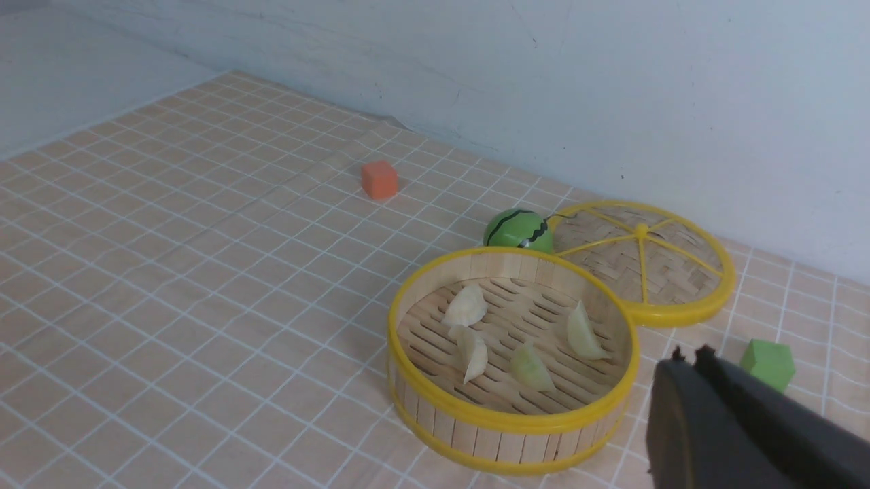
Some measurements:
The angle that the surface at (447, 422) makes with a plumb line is 0°.
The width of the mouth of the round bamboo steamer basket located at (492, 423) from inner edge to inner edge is 8.3 in.
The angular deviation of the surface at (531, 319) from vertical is 88°.
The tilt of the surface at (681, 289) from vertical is 79°.
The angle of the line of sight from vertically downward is 54°.
